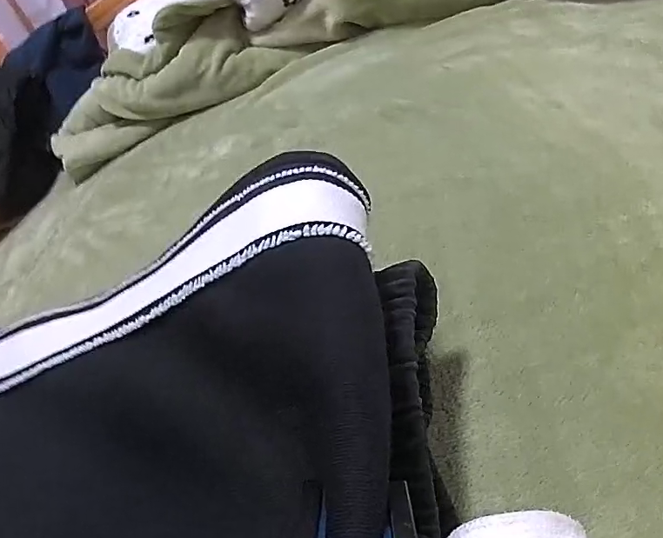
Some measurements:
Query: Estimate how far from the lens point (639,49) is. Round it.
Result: Point (639,49) lies at roughly 14 inches from the camera.
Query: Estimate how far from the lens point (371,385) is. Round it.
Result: Point (371,385) lies at roughly 5 inches from the camera.
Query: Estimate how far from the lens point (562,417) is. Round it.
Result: Point (562,417) lies at roughly 7 inches from the camera.
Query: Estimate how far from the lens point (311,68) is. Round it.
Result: Point (311,68) lies at roughly 25 inches from the camera.
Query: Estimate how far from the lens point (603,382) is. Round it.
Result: Point (603,382) lies at roughly 7 inches from the camera.
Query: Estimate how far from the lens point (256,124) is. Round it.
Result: Point (256,124) lies at roughly 22 inches from the camera.
